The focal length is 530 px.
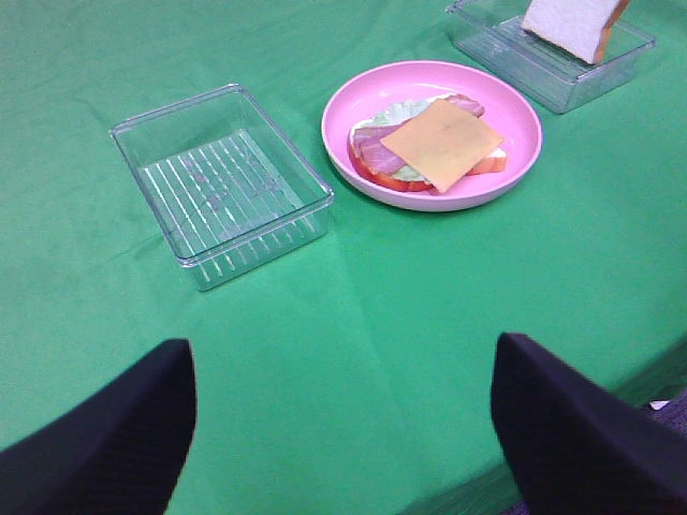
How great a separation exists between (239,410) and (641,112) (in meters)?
0.51

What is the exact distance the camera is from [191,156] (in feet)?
1.76

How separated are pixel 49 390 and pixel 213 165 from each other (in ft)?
0.81

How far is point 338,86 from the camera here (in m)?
0.61

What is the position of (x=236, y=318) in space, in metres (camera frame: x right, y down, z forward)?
(-0.082, 0.066, 0.415)

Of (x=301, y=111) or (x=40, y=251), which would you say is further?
(x=301, y=111)

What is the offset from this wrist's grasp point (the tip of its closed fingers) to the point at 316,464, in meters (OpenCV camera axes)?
(-0.016, 0.117, 0.223)

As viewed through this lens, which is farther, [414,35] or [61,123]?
[414,35]

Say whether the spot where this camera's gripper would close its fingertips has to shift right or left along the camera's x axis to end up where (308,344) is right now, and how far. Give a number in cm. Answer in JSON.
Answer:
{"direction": "left", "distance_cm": 2.5}

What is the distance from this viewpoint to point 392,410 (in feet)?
1.20

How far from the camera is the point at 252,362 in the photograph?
39.1cm

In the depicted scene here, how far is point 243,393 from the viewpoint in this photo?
37.5 centimetres

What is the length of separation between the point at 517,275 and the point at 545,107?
9.32 inches

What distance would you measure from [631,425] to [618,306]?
380 mm

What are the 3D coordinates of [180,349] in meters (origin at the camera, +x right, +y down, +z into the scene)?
(-0.033, 0.024, 0.109)

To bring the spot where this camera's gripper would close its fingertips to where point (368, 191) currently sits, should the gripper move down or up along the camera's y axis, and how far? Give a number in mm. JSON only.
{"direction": "up", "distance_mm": 70}

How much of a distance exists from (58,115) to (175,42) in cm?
18.0

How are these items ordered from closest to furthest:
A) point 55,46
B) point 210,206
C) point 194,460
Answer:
1. point 194,460
2. point 210,206
3. point 55,46

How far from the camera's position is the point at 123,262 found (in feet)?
1.49

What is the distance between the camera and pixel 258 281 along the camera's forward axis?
437 mm

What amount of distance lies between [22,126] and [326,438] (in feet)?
1.55

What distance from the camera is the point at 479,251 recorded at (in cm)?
45.4

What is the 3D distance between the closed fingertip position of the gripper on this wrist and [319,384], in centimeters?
26.9

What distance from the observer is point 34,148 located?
1.808 ft

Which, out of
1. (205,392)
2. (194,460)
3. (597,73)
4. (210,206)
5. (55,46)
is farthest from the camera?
(55,46)

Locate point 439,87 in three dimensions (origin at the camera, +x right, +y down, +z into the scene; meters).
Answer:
(0.108, -0.161, 0.584)

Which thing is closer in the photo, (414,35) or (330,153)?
(330,153)
